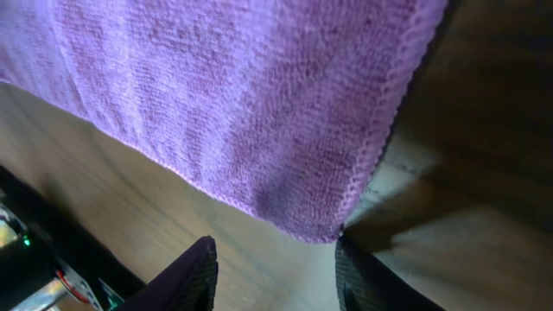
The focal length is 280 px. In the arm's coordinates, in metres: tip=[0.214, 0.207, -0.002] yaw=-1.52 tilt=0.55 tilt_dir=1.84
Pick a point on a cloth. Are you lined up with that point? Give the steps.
Cloth: pixel (248, 89)
Where the gripper would land: (289, 235)
Gap right in the image: about -0.016 m
Gap up in the image: about 0.052 m
Image right, in the arm's axes = (cos(yaw), sin(yaw)) = (cos(-1.52), sin(-1.52)) = (0.051, -0.999)
Image up, in the arm's axes = (-sin(yaw), cos(yaw)) = (0.999, 0.051)
Move = gap right * image right + gap up * image up = -0.016 * (0.051, -0.999) + 0.052 * (0.999, 0.051) = (0.051, 0.019) m
Goal = tip + move = (0.214, 0.207) + (0.051, 0.019) = (0.265, 0.226) m
Length of the move = sqrt(0.051^2 + 0.019^2) = 0.054 m
Lined up (within 0.02 m)? 0.054 >= 0.02, so no
